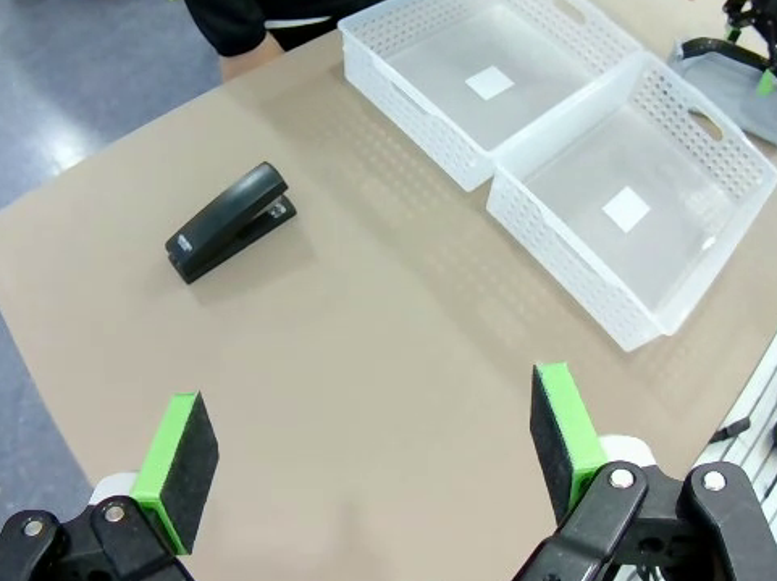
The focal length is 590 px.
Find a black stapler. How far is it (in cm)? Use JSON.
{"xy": [230, 223], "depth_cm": 47.5}
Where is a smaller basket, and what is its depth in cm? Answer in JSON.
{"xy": [420, 97], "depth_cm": 52.3}
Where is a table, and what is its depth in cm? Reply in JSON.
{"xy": [372, 317], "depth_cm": 48.7}
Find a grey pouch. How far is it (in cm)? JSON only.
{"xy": [758, 102], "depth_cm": 61.6}
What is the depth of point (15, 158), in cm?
167.9
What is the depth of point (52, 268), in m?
0.49
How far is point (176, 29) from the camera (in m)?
1.99
